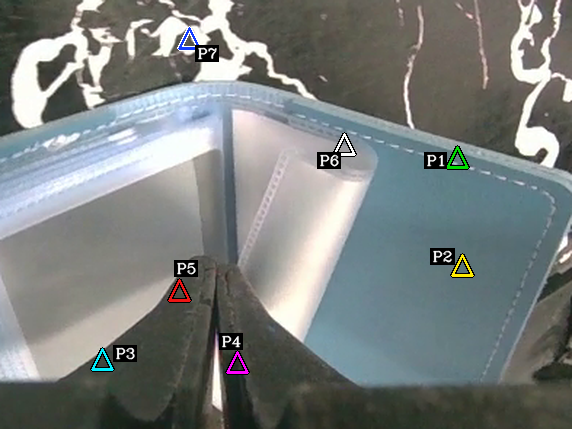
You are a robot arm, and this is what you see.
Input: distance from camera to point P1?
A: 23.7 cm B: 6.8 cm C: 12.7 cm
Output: C
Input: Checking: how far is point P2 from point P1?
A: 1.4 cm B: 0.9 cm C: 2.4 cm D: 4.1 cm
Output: C
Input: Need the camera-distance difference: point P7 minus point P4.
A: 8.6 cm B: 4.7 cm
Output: B
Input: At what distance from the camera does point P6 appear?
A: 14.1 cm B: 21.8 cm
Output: A
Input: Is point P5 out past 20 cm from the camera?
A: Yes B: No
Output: B
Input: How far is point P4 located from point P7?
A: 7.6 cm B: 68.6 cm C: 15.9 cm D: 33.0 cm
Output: A
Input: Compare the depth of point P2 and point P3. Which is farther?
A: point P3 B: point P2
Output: B
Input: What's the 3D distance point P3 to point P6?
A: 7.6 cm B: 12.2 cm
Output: A
